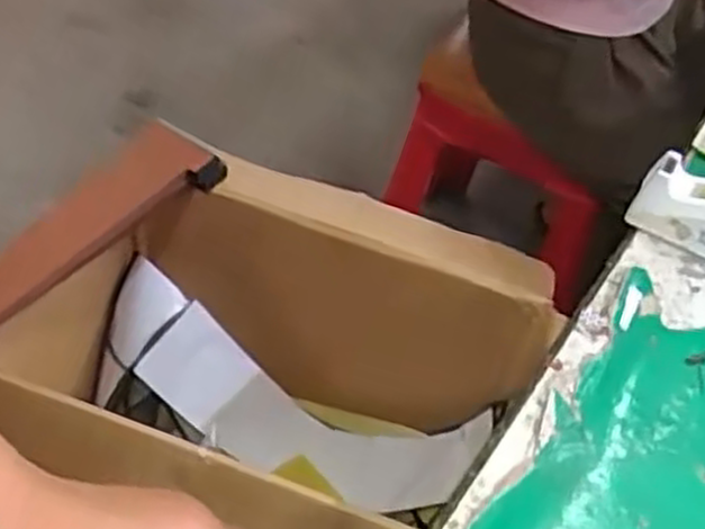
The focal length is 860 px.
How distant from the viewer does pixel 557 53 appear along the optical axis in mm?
1066

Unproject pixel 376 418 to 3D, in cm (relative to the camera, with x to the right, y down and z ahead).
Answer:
(2.8, 18.3, 103.3)

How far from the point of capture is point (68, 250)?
77.5cm

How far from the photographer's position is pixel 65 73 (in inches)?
73.31

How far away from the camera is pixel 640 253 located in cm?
75.0

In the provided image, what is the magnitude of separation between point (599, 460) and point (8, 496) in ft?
1.333

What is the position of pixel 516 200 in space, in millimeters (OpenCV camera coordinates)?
(295, -114, 1557)

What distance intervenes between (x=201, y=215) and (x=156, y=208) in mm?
51

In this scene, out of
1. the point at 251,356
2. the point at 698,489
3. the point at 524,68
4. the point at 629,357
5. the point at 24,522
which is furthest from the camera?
the point at 524,68

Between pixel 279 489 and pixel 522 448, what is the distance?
7.54 inches

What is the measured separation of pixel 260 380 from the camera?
1025 millimetres

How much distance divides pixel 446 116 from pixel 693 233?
20.09 inches

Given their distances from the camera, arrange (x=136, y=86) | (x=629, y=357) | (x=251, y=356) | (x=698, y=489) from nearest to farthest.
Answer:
(x=698, y=489)
(x=629, y=357)
(x=251, y=356)
(x=136, y=86)

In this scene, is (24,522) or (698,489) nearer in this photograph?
(24,522)

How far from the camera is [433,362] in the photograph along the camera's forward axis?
2.897 ft

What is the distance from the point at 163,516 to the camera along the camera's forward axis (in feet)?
1.255

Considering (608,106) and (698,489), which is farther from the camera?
(608,106)

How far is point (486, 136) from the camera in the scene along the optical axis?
1174 mm

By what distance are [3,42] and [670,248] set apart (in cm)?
161.3

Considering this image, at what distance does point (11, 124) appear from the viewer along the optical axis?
5.955 feet

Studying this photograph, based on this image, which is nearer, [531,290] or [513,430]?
[513,430]

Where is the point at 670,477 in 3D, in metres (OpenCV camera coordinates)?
(0.224, 0.150, 0.611)

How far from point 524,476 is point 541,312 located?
247mm
